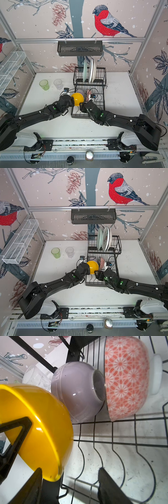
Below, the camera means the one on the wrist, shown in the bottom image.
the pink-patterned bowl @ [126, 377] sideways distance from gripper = 2.5 inches to the right
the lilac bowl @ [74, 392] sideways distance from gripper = 0.3 inches to the right
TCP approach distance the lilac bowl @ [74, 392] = 3.4 inches
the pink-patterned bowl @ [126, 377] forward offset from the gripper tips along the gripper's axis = 1.9 inches
